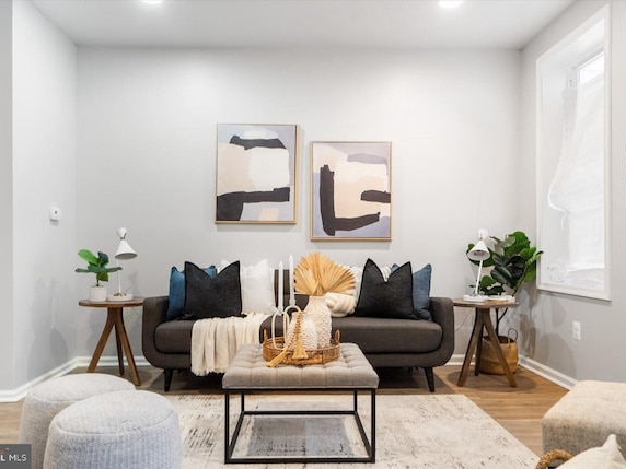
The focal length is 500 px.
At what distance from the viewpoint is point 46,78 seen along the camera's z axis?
13.1 ft

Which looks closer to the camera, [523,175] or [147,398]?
[147,398]

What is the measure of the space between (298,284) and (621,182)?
2.28 metres

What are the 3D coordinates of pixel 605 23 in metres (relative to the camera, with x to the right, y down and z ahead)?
(2.00, -1.44, 3.45)

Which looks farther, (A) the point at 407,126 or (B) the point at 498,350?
(A) the point at 407,126

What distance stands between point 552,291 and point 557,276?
0.56 ft

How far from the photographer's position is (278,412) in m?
2.80

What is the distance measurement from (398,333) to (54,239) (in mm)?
2873

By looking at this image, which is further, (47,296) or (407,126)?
(407,126)

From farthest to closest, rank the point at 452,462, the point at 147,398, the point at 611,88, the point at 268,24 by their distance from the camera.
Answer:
1. the point at 268,24
2. the point at 611,88
3. the point at 452,462
4. the point at 147,398

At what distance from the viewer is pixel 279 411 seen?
280 centimetres

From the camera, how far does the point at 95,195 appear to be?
4.55 metres

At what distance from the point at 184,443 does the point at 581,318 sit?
2.90 meters

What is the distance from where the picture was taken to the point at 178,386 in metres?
3.79

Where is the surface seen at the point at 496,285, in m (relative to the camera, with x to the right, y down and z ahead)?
(1.70, 0.48, 4.67)

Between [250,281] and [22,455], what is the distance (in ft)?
7.37

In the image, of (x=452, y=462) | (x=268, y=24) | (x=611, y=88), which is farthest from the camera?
(x=268, y=24)

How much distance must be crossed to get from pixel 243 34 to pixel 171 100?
896 mm

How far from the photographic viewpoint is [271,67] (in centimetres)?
464

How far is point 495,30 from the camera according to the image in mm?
4298

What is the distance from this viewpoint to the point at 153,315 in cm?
362

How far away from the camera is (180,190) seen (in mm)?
4571

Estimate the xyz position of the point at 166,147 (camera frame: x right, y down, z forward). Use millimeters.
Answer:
(-1342, -804, 4577)
